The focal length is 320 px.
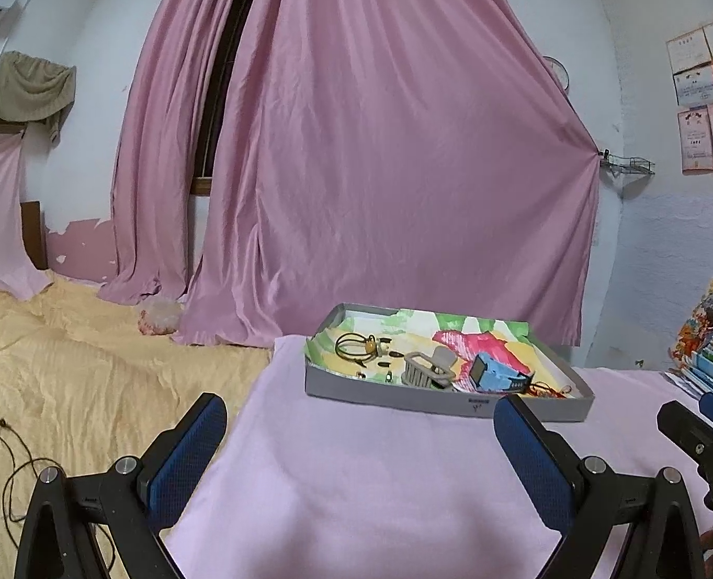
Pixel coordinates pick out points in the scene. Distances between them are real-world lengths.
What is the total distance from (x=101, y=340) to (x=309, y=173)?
38.88 inches

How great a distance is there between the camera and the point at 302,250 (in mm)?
1083

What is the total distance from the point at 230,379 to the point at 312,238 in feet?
1.836

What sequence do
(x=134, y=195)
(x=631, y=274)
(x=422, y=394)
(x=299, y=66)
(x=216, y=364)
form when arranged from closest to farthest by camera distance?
1. (x=422, y=394)
2. (x=216, y=364)
3. (x=299, y=66)
4. (x=631, y=274)
5. (x=134, y=195)

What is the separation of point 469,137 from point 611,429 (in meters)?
1.094

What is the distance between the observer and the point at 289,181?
1.060 meters

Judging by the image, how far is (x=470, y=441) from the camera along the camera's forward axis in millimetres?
267

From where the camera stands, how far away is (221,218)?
1072 millimetres

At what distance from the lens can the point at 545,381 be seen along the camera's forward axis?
0.388m

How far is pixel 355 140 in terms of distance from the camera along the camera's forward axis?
42.38 inches

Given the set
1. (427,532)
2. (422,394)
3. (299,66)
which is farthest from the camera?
(299,66)

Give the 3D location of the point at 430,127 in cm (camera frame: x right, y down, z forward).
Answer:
(27.1, -60.5, 107.3)

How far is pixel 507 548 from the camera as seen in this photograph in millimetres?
146

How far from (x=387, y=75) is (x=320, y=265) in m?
0.785

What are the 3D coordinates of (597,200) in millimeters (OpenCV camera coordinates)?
(1043, -403, 1074)

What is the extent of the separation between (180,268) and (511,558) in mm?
1526

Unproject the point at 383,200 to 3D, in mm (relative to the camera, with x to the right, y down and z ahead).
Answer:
(94, -318, 1114)

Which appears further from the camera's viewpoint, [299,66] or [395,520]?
[299,66]

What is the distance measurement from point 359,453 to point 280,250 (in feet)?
2.941

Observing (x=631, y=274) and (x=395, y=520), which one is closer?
(x=395, y=520)

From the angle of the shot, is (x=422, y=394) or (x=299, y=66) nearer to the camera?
(x=422, y=394)

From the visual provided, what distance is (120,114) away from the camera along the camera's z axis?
3.947 feet

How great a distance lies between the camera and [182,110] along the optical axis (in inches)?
42.77
